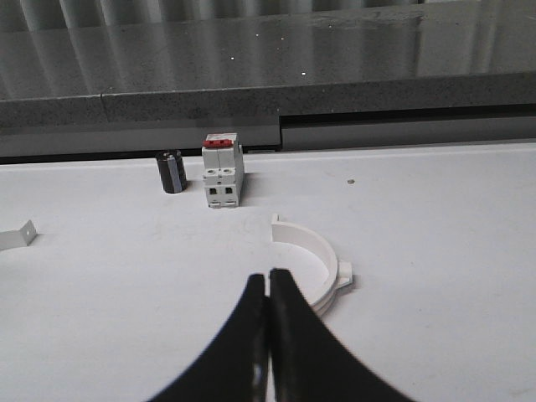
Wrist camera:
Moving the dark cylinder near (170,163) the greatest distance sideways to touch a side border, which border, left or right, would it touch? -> right
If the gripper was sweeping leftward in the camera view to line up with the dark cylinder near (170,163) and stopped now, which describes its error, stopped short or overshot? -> stopped short
